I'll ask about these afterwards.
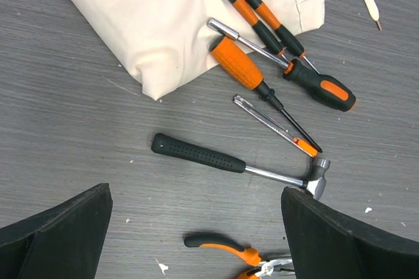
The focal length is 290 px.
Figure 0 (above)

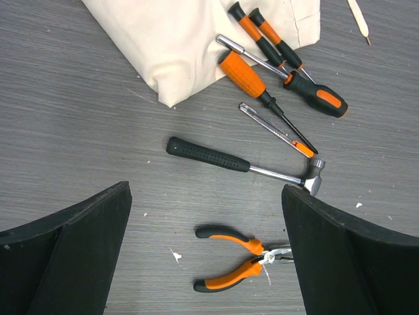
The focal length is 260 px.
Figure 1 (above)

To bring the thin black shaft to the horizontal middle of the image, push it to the left.
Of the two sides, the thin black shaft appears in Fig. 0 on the right.
